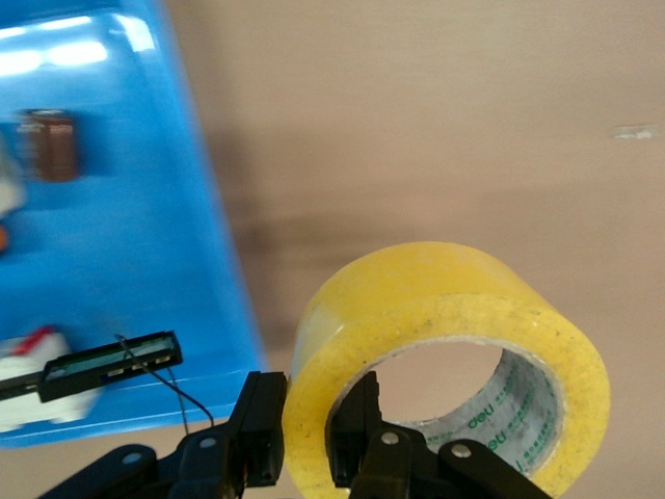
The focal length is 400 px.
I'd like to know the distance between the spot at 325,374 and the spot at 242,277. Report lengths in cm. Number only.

21.9

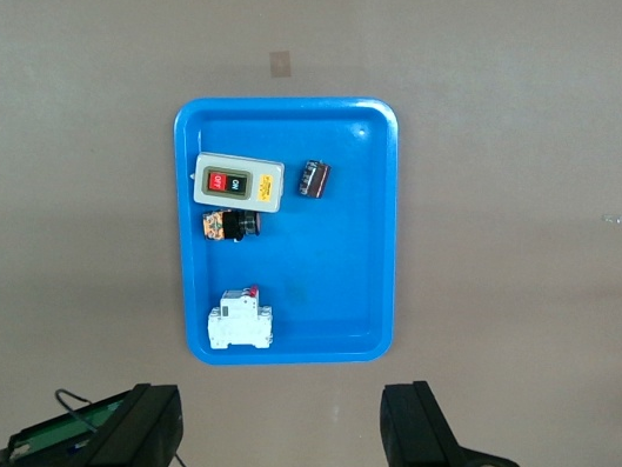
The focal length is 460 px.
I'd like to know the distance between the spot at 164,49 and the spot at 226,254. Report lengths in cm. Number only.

25.8

